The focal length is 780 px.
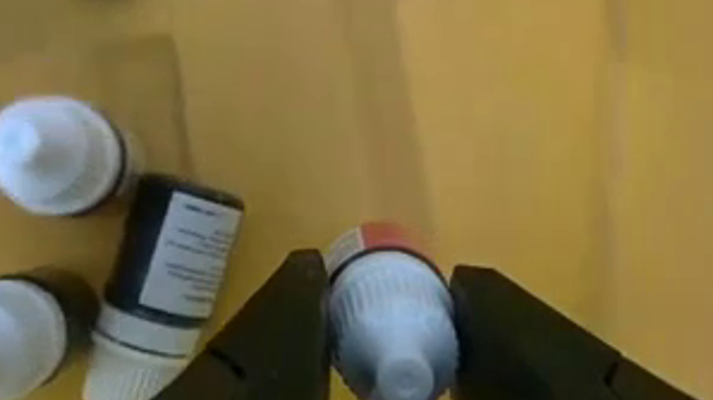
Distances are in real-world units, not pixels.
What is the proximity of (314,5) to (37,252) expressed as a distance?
71 mm

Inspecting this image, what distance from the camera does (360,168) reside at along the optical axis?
0.152m

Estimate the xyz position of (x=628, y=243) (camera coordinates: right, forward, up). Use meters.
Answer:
(0.054, 0.158, -0.008)

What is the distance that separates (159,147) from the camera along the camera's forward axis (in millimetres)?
147

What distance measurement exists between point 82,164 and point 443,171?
72 millimetres

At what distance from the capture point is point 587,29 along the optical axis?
159mm

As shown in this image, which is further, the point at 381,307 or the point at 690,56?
the point at 690,56

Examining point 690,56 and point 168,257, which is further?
point 690,56

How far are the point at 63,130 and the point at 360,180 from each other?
62mm

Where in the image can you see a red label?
(391, 326)

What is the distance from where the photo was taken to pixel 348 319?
8.8cm

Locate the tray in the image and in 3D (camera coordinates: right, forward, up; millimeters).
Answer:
(704,77), at (72, 161, 25)

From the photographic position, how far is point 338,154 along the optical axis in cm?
15.2

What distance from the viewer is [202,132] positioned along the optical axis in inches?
5.85

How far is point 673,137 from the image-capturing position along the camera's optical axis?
0.525ft

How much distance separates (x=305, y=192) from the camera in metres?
0.150

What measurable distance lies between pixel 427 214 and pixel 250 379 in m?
0.088

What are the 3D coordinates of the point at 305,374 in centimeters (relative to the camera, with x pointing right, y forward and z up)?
(-0.5, 7.1, -1.6)

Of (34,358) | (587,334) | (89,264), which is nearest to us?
(587,334)
